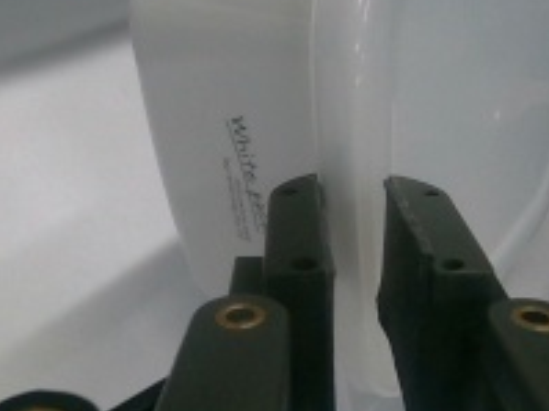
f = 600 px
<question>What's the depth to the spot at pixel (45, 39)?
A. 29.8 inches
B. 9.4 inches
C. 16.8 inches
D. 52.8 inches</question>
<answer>B</answer>
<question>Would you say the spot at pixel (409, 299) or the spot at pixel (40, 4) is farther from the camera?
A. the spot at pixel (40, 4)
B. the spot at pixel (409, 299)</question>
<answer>A</answer>
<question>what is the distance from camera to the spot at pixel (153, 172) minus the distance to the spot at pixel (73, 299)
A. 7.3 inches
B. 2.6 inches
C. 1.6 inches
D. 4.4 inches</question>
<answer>C</answer>
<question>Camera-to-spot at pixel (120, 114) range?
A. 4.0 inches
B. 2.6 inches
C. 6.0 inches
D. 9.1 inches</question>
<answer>D</answer>
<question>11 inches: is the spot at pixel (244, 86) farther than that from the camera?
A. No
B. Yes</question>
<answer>A</answer>
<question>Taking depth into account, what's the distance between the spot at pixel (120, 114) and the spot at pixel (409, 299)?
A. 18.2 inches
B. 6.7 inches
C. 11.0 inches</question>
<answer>B</answer>
